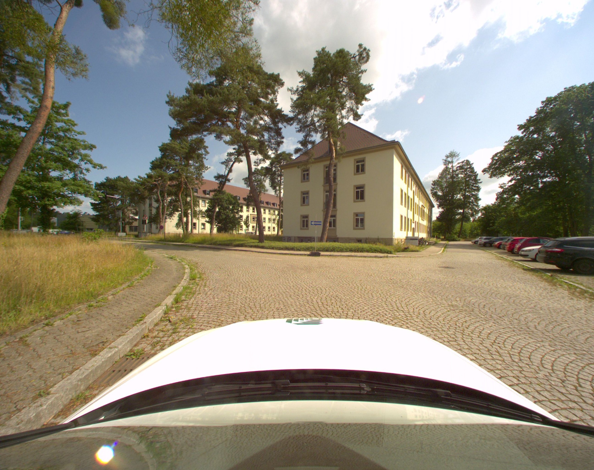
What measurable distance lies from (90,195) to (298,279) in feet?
89.2

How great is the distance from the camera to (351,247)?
18.1 m

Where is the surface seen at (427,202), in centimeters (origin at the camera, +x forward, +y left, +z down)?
(6033, -3420, -831)

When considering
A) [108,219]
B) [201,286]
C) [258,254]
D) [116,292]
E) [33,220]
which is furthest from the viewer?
[108,219]

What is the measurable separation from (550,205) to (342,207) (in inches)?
1320

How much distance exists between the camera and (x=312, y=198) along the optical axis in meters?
32.6

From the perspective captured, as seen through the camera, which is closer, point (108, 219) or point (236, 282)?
point (236, 282)

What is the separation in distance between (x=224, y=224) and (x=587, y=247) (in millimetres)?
60290

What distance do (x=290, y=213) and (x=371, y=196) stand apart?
12.6 meters

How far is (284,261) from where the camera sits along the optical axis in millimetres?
11671

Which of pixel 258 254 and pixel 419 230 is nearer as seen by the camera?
pixel 258 254

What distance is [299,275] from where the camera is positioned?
801 centimetres

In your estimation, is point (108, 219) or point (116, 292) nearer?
point (116, 292)

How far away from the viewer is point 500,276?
27.5 ft

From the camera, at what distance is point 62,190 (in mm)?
18676

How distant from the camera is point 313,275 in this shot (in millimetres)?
8126

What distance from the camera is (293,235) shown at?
3455cm

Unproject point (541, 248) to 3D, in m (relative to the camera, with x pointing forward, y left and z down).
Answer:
(10.52, -11.39, 0.70)

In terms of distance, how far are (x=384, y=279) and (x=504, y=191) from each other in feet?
172

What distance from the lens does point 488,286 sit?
663 cm

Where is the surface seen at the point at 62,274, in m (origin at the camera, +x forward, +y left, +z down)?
(4.29, 4.62, 0.78)

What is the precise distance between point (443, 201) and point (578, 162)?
3631 cm

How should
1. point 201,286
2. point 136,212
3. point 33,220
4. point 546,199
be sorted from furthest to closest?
1. point 136,212
2. point 546,199
3. point 33,220
4. point 201,286
